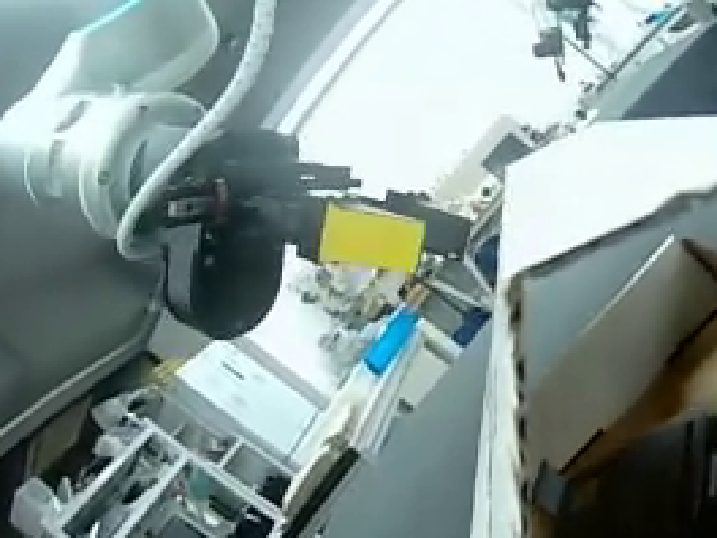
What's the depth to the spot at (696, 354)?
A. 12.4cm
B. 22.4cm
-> B.
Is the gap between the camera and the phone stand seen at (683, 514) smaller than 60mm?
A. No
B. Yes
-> A.
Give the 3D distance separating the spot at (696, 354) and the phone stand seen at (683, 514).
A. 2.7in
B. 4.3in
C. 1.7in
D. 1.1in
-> B.
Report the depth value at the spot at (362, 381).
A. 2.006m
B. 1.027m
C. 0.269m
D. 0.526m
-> A.
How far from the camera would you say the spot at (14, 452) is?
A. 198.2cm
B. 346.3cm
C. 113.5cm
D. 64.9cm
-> B.
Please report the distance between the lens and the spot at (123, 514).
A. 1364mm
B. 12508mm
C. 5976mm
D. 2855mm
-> D.
